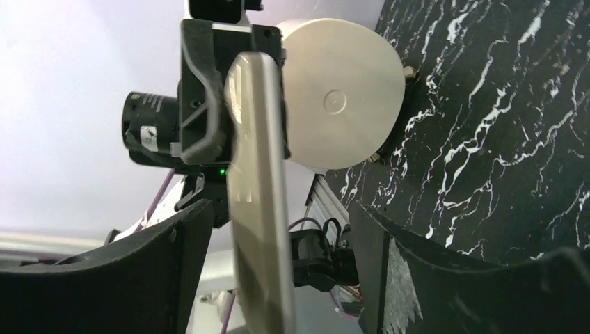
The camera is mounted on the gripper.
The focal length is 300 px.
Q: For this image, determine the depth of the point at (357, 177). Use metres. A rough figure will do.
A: The depth is 0.62m.
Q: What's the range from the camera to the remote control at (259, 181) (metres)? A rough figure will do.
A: About 0.13m from the camera.
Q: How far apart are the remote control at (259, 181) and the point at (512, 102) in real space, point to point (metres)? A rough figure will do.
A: Best guess: 0.34m.
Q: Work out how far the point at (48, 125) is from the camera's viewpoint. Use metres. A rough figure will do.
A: Its depth is about 0.61m.
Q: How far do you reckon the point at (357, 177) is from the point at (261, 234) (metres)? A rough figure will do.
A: About 0.51m apart.
